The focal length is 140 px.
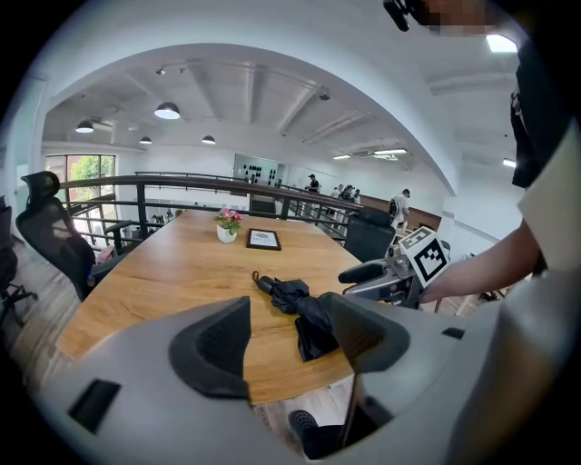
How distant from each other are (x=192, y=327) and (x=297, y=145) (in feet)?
22.006

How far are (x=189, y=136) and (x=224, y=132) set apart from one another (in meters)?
1.473

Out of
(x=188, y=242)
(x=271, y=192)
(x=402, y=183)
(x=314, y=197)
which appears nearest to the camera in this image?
(x=188, y=242)

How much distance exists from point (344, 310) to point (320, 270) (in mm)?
467

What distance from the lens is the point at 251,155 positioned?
525.8cm

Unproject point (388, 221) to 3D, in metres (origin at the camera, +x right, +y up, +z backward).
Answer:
(0.980, 0.094, -1.194)

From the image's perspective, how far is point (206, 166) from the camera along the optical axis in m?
4.945

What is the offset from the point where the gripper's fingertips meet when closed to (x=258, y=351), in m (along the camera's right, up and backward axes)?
(-0.068, -0.172, -0.094)

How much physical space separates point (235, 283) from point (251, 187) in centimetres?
83.4

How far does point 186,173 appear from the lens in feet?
15.530

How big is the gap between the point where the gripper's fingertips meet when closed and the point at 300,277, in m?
0.361

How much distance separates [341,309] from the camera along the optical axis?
0.258 ft

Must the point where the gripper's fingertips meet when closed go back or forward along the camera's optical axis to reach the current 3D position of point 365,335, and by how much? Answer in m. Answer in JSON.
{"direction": "back", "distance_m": 0.055}

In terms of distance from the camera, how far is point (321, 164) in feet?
20.026

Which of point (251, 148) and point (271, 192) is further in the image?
point (251, 148)

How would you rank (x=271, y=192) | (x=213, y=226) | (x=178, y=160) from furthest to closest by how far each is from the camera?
(x=178, y=160), (x=271, y=192), (x=213, y=226)

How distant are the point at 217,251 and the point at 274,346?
39.2 cm

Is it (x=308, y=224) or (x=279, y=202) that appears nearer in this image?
(x=308, y=224)

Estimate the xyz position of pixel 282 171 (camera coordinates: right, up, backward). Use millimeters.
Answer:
(-353, 2682, -5877)

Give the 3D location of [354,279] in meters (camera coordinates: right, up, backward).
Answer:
(0.141, -0.108, -0.278)

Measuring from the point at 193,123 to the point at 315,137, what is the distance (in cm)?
488.6

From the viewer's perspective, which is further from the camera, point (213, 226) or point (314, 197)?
point (314, 197)

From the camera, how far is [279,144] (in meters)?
5.351

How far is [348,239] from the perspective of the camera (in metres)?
1.359

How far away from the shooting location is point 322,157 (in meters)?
5.973

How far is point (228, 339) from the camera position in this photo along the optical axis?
0.059m

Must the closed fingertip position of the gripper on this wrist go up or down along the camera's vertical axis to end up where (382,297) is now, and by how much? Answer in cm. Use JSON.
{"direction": "down", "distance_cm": 6.0}
